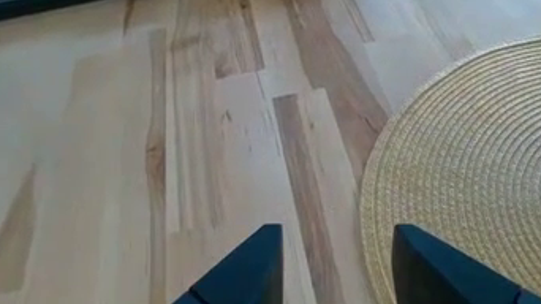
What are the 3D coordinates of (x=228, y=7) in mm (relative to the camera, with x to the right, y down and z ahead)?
(-40, -142, 509)

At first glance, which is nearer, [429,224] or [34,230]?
[429,224]

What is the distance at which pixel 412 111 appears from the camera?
1.224ft

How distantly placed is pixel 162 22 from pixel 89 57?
0.251 feet

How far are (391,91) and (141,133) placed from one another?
0.642 feet

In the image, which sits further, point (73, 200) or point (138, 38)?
point (138, 38)

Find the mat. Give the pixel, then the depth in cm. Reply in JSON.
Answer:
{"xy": [494, 171], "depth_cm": 32.5}

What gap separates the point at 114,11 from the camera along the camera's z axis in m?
0.54

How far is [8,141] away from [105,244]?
0.491 feet

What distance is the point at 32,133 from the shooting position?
423 mm

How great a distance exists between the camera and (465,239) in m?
0.30

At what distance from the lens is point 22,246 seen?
1.134 feet

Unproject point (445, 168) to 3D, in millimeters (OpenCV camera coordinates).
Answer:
(115, 11, 333)

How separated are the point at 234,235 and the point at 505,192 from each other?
0.17 metres

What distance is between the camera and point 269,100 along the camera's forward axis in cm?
40.7

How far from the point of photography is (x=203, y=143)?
386 millimetres

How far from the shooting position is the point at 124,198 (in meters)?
0.36

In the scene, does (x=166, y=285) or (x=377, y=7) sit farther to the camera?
(x=377, y=7)
